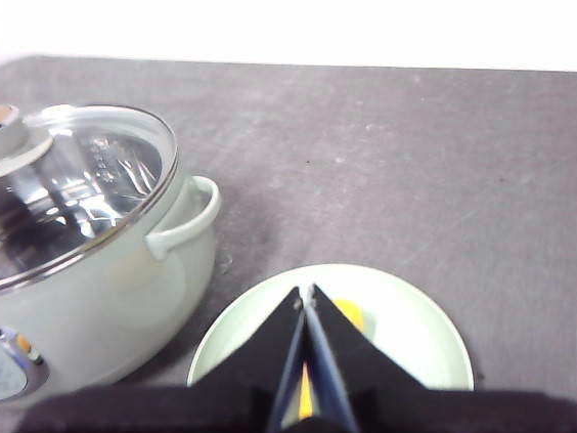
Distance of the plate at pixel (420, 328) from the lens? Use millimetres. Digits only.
359

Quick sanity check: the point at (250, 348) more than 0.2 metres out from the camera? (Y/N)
N

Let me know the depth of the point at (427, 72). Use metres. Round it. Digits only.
0.73

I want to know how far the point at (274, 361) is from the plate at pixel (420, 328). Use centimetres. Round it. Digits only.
30

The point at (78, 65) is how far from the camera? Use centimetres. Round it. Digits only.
96

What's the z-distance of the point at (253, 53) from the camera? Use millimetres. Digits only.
842

